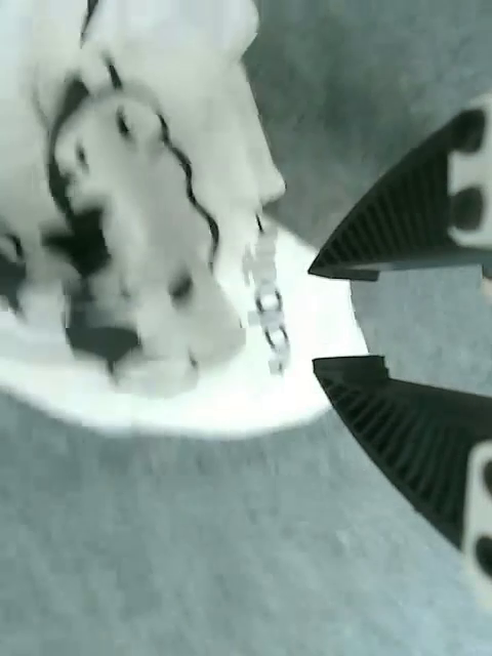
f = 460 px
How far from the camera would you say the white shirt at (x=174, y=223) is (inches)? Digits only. 8.5
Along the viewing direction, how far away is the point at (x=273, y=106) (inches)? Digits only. 8.9
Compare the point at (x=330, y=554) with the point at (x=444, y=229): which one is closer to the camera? point at (x=444, y=229)
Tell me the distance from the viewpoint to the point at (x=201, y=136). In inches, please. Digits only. 8.6
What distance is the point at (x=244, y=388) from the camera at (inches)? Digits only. 8.9
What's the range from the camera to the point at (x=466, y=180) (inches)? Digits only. 3.0
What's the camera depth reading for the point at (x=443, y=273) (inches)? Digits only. 9.9
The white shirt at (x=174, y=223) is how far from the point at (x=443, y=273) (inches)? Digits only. 5.8
